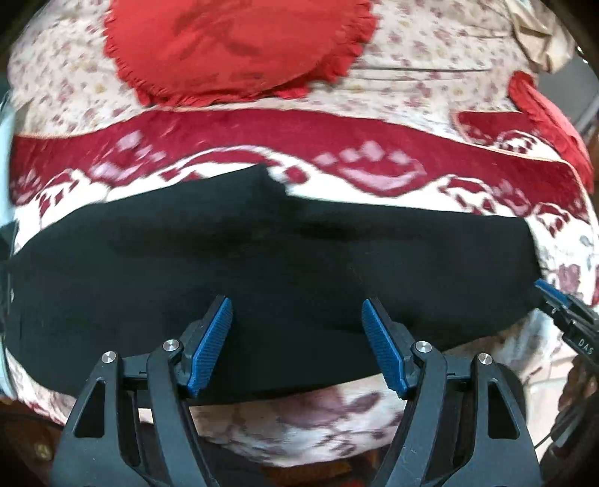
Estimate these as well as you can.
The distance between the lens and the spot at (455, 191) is 21 cm.
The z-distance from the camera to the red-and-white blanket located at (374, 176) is 20 cm.
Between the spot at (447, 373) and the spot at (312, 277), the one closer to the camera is the spot at (447, 373).
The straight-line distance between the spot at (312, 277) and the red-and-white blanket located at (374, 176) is 12 cm.
